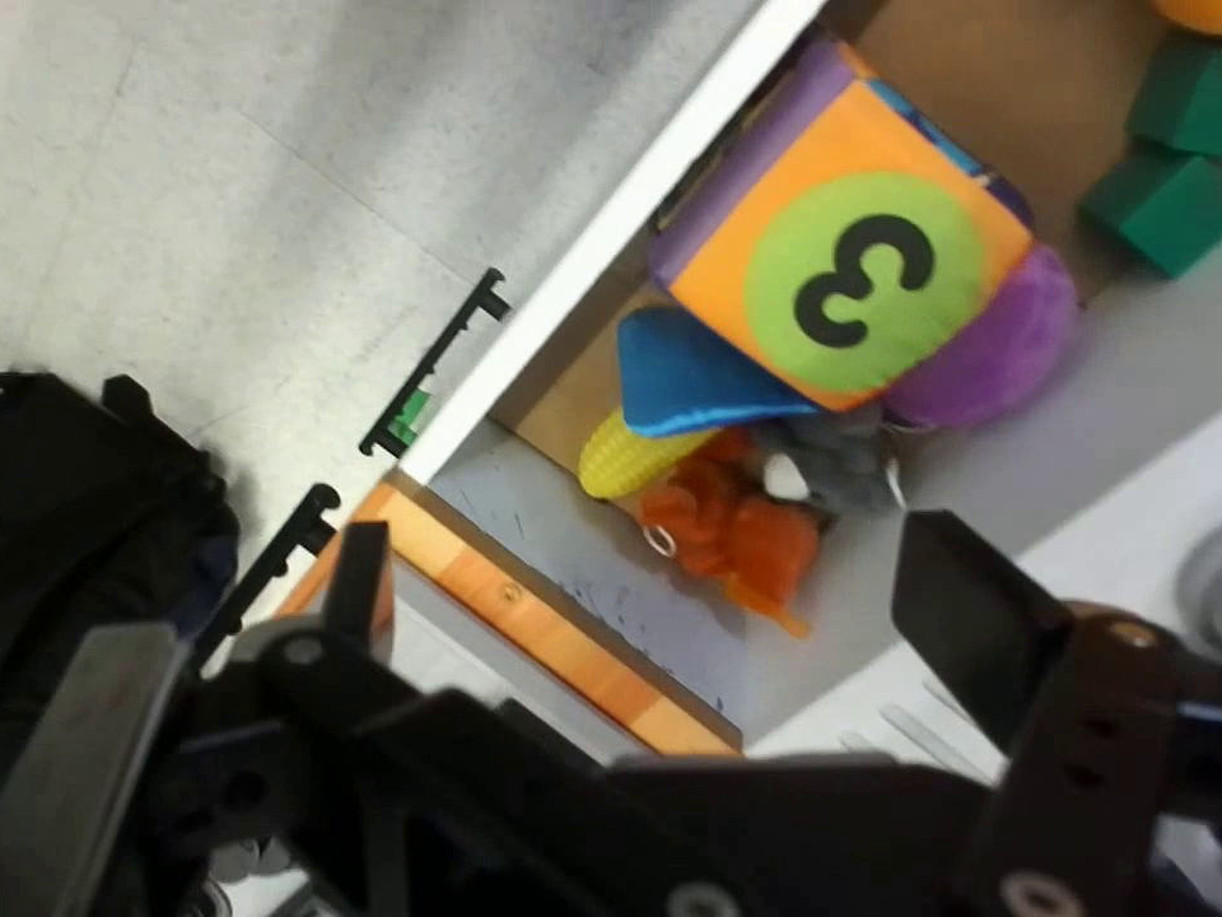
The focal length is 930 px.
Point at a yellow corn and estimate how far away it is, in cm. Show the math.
Pixel: (632, 457)
Edge pixels: (613, 409), (665, 475)
Span in the image = √((665 - 613)² + (475 - 409)²) = 84 px
True span ≈ 3.5 cm
Depth = focal length × true span / span in the image = 930 × 3.5 / 84 = 38.8 cm
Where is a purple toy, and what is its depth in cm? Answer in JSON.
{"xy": [1007, 339], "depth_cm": 29.8}
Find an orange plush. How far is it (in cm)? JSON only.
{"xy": [746, 536], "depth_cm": 35.4}
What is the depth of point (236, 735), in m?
0.110
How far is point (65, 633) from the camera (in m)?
0.947
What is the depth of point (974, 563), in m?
0.139
